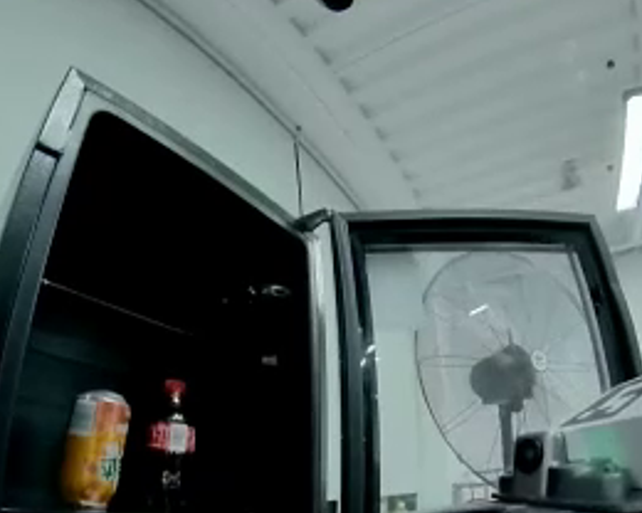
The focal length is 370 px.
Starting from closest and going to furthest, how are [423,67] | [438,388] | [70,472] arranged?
1. [70,472]
2. [438,388]
3. [423,67]

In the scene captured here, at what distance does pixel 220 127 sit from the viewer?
64.15 inches

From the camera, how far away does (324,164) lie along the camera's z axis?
252.9 cm

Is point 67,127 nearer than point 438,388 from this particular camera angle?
Yes

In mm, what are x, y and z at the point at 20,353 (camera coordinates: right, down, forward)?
(-175, 49, 168)

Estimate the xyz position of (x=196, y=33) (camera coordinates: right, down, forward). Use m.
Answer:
(-0.521, -1.110, 1.720)

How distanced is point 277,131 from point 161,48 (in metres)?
0.784

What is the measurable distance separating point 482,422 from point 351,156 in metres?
2.256

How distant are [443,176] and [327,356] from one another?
9.583ft

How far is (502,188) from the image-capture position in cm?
320.3

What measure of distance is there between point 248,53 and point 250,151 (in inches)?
22.31

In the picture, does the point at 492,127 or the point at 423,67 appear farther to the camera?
the point at 492,127

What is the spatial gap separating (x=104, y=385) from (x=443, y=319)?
0.420 m

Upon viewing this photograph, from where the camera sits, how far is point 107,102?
0.316 m

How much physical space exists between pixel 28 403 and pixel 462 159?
123.77 inches

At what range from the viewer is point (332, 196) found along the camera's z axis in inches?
97.62

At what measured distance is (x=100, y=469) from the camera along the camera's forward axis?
26.6 cm

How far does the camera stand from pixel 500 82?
2.422 metres

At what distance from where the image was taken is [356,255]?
1.653 ft

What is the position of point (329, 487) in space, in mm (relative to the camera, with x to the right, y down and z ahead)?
(23, 256, 378)

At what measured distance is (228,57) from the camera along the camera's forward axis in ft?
6.169

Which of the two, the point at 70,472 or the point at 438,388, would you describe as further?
the point at 438,388

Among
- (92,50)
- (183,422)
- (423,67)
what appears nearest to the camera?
(183,422)
